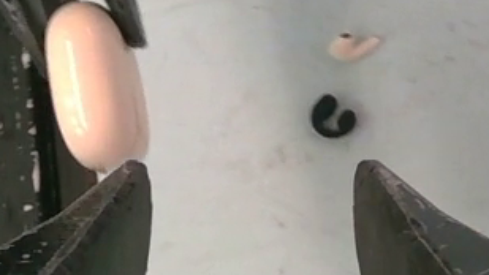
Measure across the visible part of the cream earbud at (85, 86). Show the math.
Physical span ≈ 2.7 cm
Endpoints: (52, 95), (138, 74)
Span in pixels = √((138 − 52)² + (95 − 74)²) = 89 px
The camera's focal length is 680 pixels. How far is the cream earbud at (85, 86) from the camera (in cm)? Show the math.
Distance = focal length × physical span ÷ span in pixels = 680 × 2.7 ÷ 89 = 20.6 cm
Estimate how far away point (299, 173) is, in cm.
39.0
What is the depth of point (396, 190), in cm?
11.7
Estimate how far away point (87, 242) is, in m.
0.10
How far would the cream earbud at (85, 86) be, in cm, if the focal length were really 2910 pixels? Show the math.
Distance = focal length × physical span ÷ span in pixels = 2910 × 2.7 ÷ 89 = 88.3 cm
